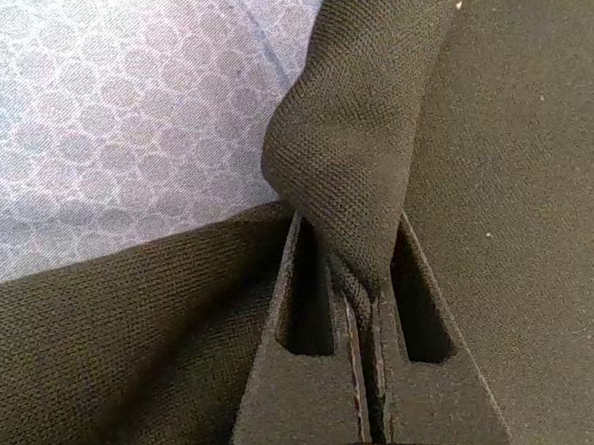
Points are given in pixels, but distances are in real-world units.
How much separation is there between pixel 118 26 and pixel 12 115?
0.03m

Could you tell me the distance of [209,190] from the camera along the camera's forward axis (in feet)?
0.38

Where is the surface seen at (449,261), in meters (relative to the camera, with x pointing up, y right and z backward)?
(-0.011, 0.043, -0.142)

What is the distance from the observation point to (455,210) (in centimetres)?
14.4

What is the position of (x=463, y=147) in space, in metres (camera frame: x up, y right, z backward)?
(0.022, 0.048, -0.146)

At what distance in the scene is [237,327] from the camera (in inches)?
4.59

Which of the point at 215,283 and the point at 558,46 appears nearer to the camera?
the point at 215,283

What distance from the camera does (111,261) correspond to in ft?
0.35

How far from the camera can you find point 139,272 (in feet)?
0.35

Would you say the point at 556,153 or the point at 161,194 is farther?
the point at 556,153

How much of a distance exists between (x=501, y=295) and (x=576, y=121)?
0.201 feet

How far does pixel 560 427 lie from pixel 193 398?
11.2cm

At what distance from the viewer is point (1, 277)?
0.10 metres

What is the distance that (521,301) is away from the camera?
15.0 centimetres

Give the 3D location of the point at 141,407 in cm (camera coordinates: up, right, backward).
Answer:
(-4.1, -3.4, -11.2)

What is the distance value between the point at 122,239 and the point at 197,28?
0.159 feet

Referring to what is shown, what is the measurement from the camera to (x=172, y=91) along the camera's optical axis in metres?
0.11

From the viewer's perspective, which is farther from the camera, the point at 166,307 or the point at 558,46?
the point at 558,46

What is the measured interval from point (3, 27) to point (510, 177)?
135mm

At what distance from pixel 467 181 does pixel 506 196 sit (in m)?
0.01

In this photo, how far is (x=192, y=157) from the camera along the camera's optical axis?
112 millimetres
